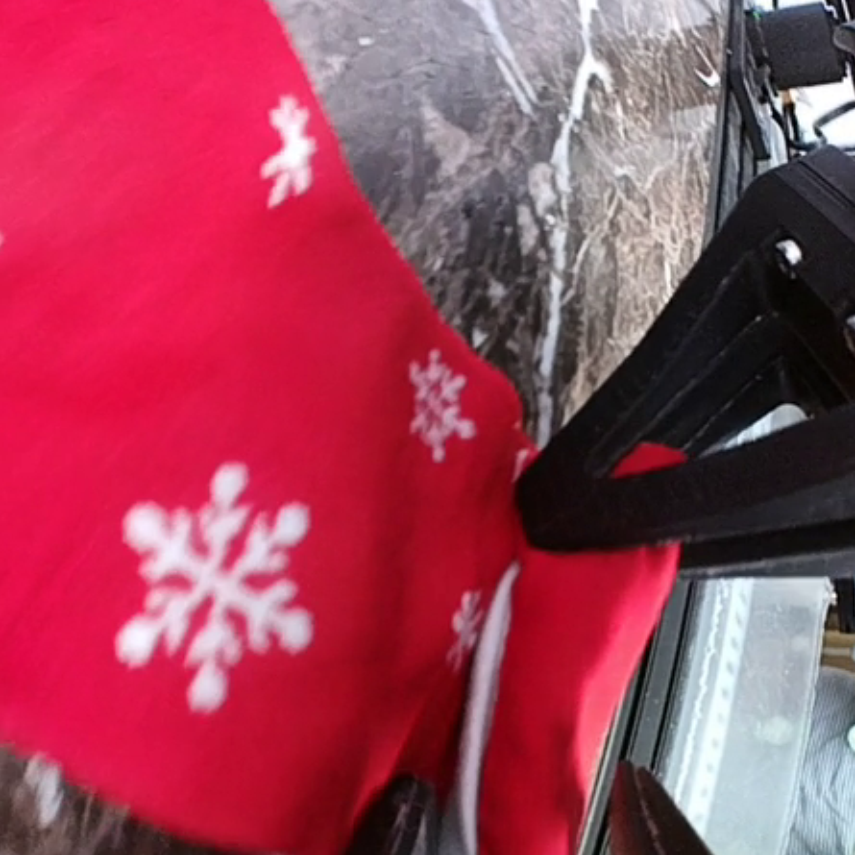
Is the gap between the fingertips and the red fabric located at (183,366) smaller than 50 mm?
no
